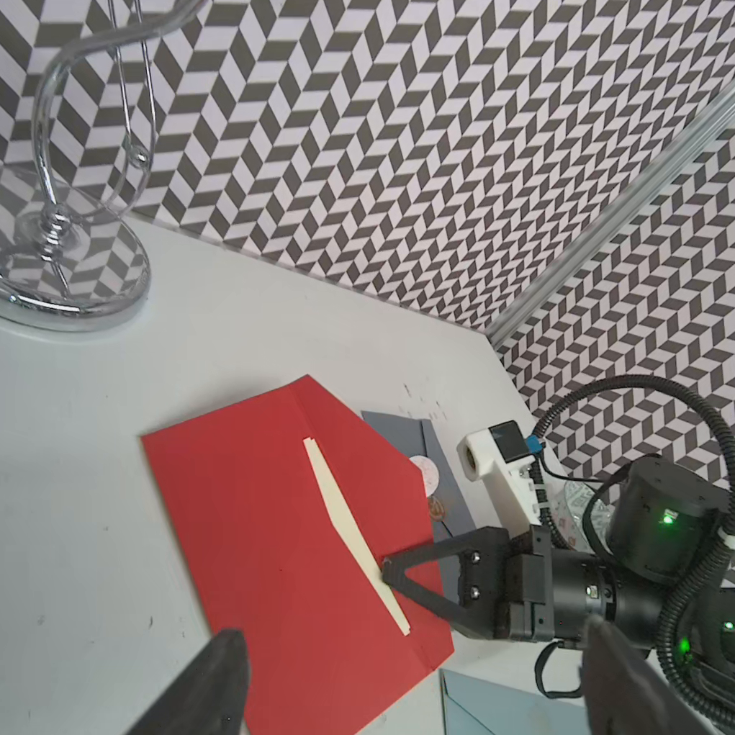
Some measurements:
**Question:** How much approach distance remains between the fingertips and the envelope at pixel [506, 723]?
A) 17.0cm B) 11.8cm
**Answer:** A) 17.0cm

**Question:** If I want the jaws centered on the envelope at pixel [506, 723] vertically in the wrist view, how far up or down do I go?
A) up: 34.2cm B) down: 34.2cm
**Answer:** B) down: 34.2cm

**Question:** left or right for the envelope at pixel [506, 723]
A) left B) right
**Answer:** B) right

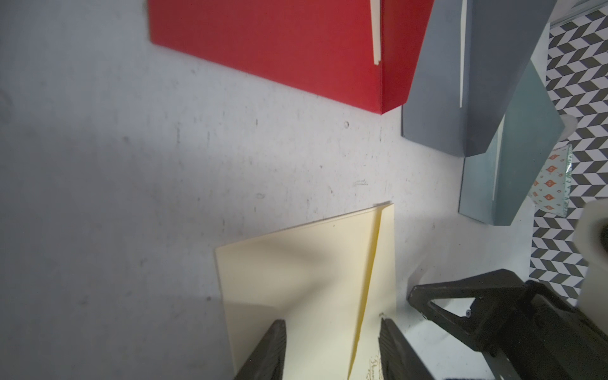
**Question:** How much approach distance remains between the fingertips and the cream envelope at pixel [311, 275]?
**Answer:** 2.1cm

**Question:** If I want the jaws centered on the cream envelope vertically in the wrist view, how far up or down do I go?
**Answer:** up: 0.7cm

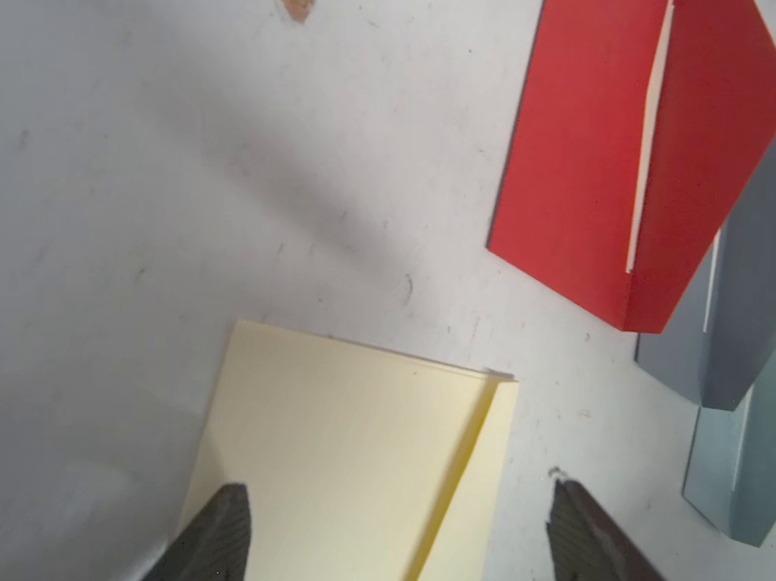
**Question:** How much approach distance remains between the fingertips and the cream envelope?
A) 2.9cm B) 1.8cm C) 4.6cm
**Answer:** A) 2.9cm

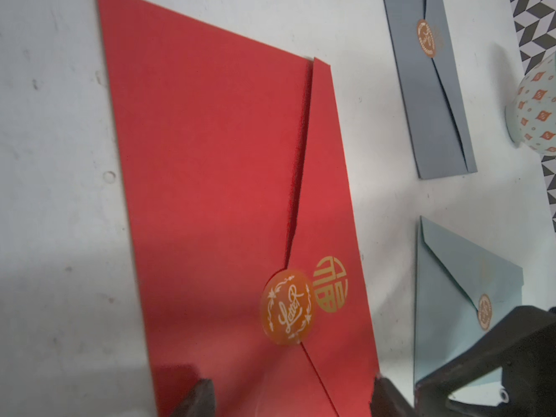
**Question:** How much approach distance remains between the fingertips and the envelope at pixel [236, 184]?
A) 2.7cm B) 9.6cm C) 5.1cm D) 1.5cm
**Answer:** C) 5.1cm

